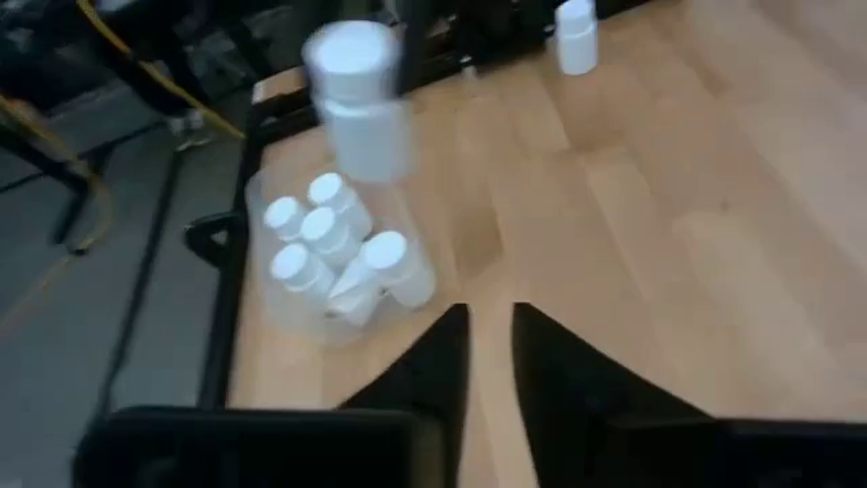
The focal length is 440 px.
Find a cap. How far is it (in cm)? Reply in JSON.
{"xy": [350, 52], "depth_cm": 18.4}
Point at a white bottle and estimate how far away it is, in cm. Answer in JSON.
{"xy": [396, 259], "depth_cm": 34.7}
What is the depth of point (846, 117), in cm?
36.9
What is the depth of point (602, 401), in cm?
6.0
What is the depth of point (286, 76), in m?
0.70
